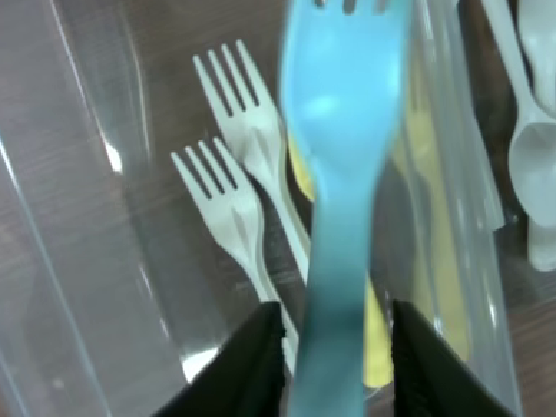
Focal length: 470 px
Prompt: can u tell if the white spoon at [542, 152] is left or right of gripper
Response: Right for the white spoon at [542, 152].

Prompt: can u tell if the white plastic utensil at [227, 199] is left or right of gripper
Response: Left for the white plastic utensil at [227, 199].

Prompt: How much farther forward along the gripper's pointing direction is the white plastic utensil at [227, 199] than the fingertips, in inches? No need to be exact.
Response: That'd be 5 inches.

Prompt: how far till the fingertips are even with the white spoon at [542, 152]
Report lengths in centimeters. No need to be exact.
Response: Estimated 15 centimeters.

